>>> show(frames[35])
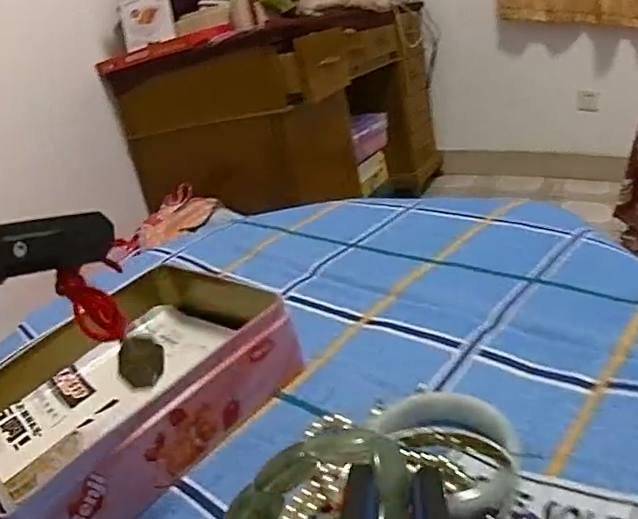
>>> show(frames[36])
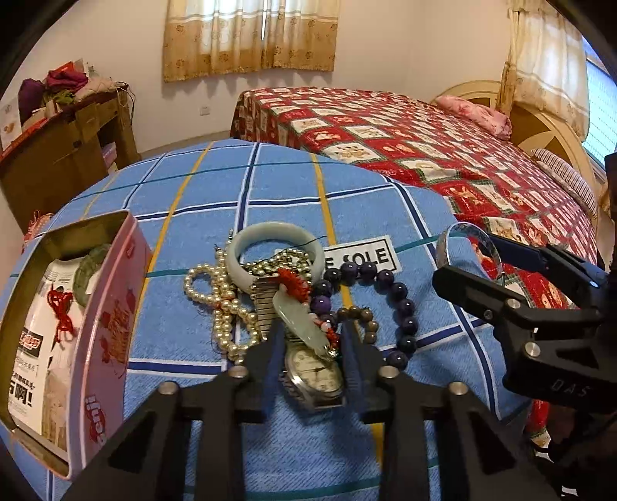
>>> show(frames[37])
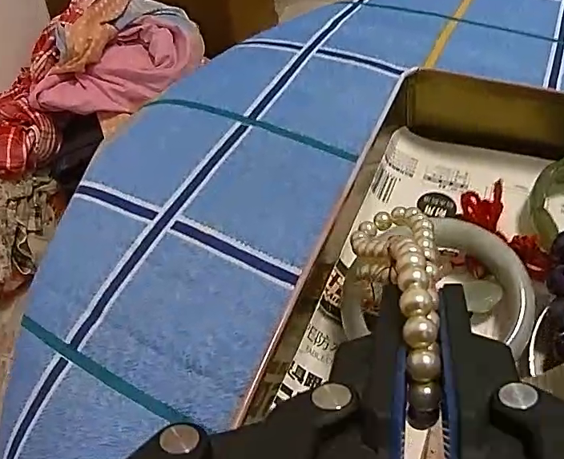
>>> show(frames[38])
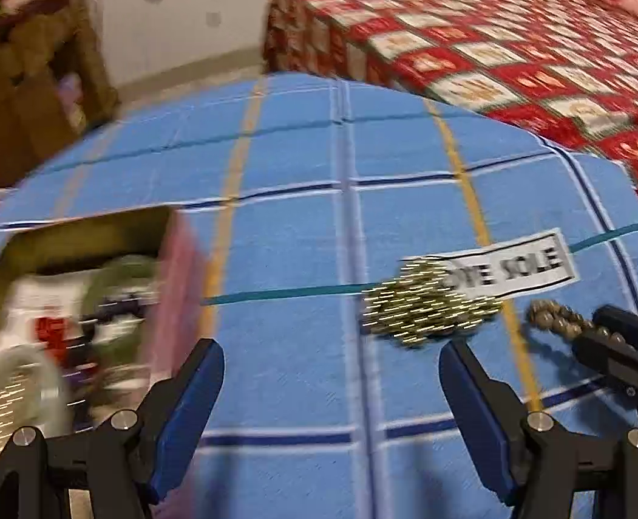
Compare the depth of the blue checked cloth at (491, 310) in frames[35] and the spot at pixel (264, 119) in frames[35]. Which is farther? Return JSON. {"estimate": "spot at pixel (264, 119) in frames[35]"}
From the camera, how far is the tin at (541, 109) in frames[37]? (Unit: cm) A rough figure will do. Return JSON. {"estimate_cm": 21}
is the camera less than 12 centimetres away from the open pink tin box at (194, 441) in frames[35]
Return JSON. {"estimate": false}
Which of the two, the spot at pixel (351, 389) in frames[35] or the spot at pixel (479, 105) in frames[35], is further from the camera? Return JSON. {"estimate": "spot at pixel (479, 105) in frames[35]"}
